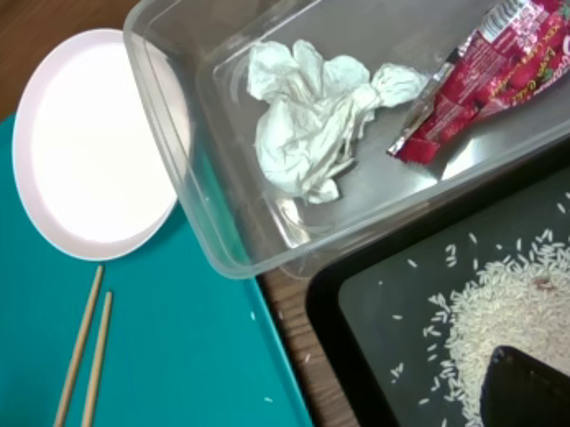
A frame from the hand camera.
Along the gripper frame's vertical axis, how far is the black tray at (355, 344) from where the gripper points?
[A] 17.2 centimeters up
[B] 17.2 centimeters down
B
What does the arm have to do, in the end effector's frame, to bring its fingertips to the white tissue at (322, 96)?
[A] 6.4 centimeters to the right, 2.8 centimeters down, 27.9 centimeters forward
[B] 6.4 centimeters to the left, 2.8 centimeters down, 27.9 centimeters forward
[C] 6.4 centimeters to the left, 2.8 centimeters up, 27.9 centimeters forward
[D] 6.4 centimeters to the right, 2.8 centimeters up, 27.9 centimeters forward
A
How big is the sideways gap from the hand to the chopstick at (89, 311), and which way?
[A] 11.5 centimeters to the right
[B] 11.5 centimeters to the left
B
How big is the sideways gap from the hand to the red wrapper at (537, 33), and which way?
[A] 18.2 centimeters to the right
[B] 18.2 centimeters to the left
A
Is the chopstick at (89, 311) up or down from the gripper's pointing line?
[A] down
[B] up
A
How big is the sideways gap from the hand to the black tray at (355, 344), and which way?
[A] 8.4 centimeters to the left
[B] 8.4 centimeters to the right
B
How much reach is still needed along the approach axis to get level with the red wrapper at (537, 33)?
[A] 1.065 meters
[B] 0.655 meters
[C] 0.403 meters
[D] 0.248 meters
D
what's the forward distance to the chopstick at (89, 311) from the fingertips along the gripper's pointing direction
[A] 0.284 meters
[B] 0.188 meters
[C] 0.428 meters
A
